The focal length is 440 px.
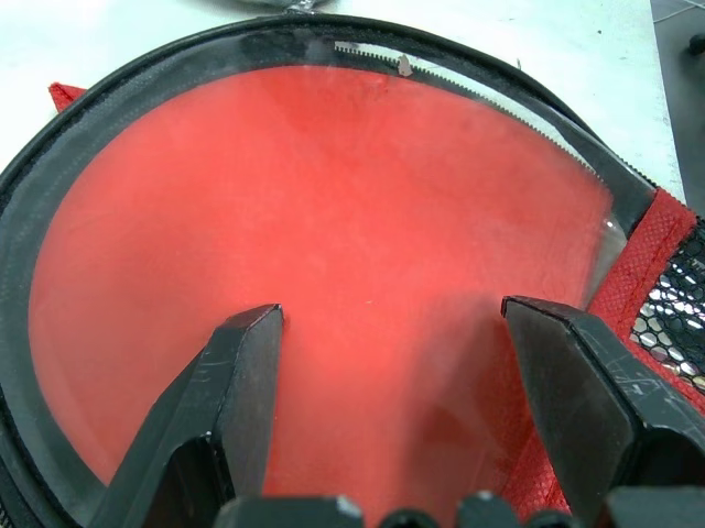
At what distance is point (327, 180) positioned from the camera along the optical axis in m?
0.125

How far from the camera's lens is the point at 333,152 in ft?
0.424

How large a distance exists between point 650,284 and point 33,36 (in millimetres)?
222

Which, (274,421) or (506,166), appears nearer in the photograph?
(274,421)

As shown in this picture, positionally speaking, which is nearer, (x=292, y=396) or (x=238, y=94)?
(x=292, y=396)

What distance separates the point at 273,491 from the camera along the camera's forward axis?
3.65 inches

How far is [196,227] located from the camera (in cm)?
11.6

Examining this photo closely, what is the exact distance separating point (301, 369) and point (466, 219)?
6.1 cm

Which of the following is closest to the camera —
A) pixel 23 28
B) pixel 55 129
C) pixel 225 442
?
pixel 225 442

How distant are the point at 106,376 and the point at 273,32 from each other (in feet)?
0.373

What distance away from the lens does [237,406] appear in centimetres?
6.9

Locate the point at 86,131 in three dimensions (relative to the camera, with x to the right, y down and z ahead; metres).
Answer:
(-0.074, -0.038, 0.121)

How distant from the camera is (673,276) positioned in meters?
0.116

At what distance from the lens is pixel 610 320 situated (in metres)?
0.112

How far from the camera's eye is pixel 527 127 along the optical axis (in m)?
0.136

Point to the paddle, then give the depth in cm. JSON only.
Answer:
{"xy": [321, 275], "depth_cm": 11.3}

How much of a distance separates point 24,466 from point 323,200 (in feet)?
0.293

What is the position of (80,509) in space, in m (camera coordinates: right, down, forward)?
(-0.052, 0.047, 0.083)
